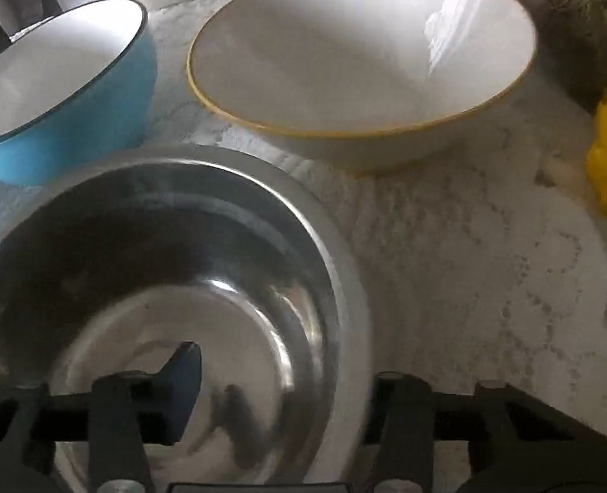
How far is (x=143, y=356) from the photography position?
16.1cm

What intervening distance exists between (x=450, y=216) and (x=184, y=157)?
116mm

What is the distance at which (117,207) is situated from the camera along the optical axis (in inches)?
6.36

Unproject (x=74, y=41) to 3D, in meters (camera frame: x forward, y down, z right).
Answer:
(0.270, -0.141, -0.153)

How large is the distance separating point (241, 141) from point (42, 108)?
0.147 metres

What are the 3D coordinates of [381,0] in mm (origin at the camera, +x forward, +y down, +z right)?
(229, -133, 45)

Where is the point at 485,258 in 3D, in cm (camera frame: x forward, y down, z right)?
(18.3, 0.5, 7.5)

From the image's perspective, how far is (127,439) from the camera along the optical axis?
0.066 m

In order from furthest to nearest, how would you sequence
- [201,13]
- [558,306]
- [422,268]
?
[201,13], [422,268], [558,306]

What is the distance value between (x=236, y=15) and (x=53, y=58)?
147 millimetres

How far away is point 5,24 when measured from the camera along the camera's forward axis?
134.3 centimetres

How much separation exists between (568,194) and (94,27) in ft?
0.968

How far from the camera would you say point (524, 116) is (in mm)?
226

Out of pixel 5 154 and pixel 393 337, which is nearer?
pixel 393 337

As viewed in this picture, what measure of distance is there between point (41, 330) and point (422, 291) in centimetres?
14.9

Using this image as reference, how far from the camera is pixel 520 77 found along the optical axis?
0.148m

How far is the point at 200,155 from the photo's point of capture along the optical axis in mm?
149

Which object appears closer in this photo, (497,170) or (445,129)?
(445,129)

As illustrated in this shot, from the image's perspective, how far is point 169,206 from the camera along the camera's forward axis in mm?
160

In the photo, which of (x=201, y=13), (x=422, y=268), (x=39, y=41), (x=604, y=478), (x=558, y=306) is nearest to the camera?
(x=604, y=478)

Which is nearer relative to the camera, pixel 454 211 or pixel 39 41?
pixel 454 211

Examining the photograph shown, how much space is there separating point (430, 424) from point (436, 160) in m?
0.166

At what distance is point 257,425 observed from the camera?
141mm
